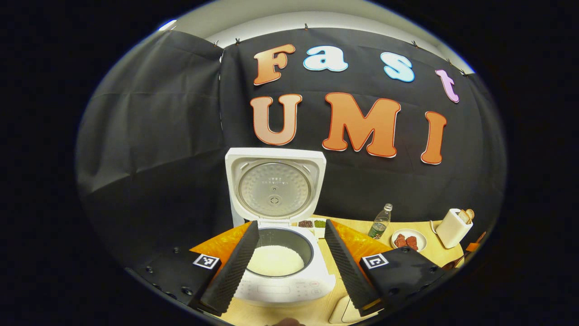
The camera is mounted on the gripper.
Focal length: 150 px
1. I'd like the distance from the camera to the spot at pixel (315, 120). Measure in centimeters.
68.9 centimeters
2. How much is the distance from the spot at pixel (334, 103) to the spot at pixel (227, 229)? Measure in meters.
1.325 meters
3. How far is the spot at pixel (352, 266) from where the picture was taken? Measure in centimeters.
6.3 centimeters
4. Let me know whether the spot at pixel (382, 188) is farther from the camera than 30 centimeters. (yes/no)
yes
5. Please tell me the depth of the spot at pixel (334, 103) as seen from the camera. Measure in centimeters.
61.8 centimeters
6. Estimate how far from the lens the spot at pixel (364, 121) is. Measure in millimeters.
581 millimeters
